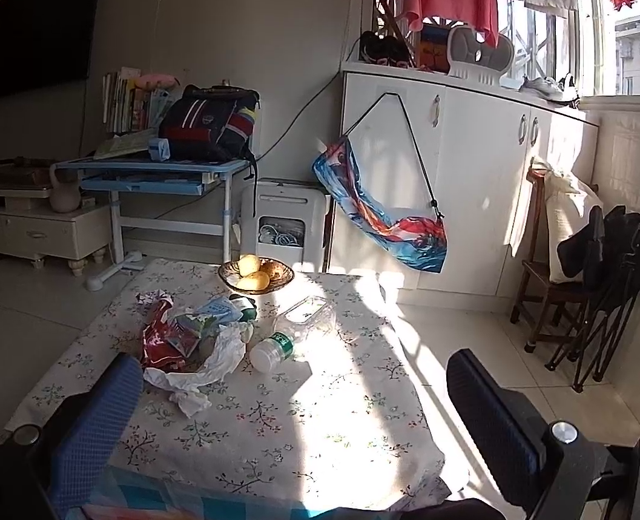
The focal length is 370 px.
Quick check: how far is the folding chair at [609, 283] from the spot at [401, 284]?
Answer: 34.3 inches
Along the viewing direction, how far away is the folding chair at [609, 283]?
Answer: 37.0 inches
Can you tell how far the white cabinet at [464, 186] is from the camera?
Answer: 55.7 inches
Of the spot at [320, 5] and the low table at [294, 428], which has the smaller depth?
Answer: the low table at [294, 428]
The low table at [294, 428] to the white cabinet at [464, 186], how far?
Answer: 50.9 inches
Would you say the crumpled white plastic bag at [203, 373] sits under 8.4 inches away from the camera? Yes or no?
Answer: no
